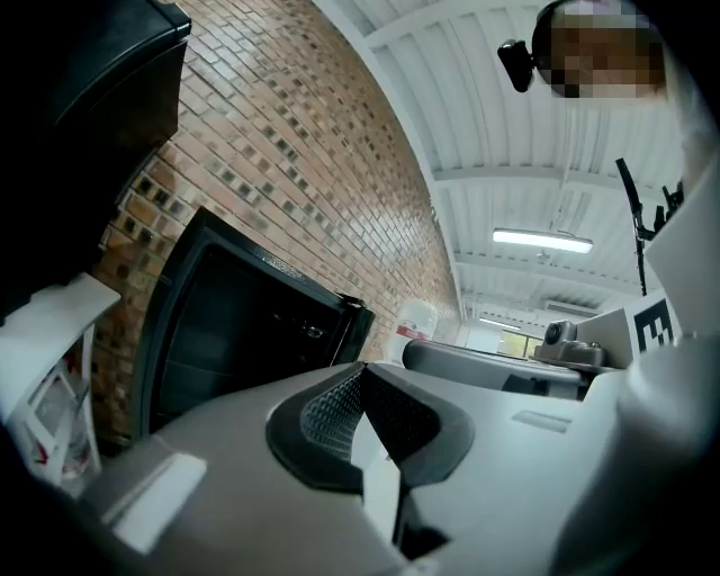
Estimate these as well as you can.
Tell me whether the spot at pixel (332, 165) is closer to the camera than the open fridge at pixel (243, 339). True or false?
false

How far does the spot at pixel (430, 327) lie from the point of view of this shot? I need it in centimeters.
97.8cm

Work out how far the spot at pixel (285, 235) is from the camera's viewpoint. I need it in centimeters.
59.7cm

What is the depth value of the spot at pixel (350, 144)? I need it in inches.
28.4in

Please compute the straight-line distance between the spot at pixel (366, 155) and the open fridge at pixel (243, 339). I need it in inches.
41.0in

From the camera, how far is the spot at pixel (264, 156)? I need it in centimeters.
46.5cm

